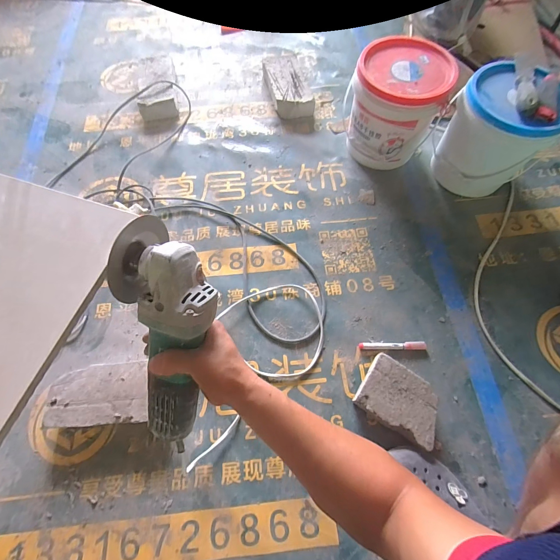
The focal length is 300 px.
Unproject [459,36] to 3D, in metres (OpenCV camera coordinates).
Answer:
(0.525, -0.713, 0.869)

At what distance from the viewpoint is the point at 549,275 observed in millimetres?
644

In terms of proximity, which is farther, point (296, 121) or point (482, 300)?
point (296, 121)

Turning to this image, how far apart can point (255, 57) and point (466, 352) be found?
1.030 meters

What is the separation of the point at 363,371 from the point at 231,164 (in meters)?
0.601

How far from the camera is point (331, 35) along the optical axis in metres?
0.985

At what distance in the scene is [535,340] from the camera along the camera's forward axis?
59.9cm

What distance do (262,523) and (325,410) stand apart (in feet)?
0.665

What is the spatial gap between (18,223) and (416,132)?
72.6cm

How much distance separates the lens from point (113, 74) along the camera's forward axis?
934mm

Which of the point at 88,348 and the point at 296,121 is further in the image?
the point at 296,121

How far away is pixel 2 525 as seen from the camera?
48.4cm

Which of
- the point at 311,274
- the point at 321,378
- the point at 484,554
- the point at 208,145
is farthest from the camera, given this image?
the point at 208,145

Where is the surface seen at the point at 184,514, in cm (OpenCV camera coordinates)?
(-15.8, 38.7, 49.0)

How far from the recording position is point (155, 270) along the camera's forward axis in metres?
0.291

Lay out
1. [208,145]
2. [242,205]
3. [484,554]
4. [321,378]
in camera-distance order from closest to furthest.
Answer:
1. [484,554]
2. [321,378]
3. [242,205]
4. [208,145]

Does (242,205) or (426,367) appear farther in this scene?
(242,205)

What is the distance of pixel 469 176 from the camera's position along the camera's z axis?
65.9cm

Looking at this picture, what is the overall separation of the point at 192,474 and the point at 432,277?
0.607m

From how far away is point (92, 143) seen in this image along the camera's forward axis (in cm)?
82.4

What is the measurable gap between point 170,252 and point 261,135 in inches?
25.67

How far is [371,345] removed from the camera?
59.0 cm

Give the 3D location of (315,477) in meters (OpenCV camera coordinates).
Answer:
(0.039, 0.217, 0.326)
